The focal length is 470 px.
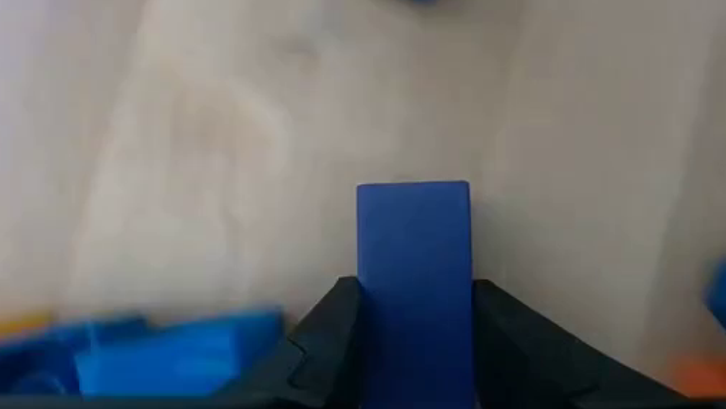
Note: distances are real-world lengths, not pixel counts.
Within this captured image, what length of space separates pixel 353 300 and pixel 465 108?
0.166 feet

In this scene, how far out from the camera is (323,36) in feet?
0.36

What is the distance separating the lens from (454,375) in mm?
91

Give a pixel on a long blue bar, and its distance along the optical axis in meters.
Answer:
(411,303), 0.094 meters

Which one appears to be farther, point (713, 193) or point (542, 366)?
point (713, 193)

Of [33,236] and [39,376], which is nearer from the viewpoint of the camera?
[39,376]

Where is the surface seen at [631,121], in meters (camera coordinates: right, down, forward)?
(0.061, -0.019, 0.105)

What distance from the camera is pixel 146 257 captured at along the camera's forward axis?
11.1 cm

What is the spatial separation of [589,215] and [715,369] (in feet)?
0.13

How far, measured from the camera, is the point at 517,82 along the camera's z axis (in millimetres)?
107

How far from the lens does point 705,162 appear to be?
0.10 meters

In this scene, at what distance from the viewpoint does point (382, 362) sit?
9.3cm

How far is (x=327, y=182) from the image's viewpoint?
10.9 centimetres

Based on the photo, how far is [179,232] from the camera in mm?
111

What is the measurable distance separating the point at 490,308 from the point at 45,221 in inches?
4.15

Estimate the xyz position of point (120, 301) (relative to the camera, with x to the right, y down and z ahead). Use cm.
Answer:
(-5.8, 2.3, 11.1)

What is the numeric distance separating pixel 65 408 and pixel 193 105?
0.289 feet

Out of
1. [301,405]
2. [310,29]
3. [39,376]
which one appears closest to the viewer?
[301,405]
